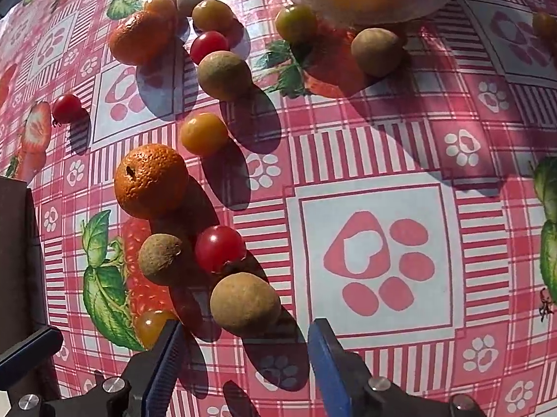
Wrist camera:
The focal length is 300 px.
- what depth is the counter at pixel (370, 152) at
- Looks like 11.9 cm.
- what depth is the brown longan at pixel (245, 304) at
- Looks like 11.2 cm.
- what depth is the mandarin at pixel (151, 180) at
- Looks like 12.2 cm.
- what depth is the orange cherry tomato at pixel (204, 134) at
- Looks like 12.7 cm.
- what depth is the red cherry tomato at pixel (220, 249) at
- Looks like 12.1 cm.
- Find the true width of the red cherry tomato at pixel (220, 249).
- Close to 2.1 cm.
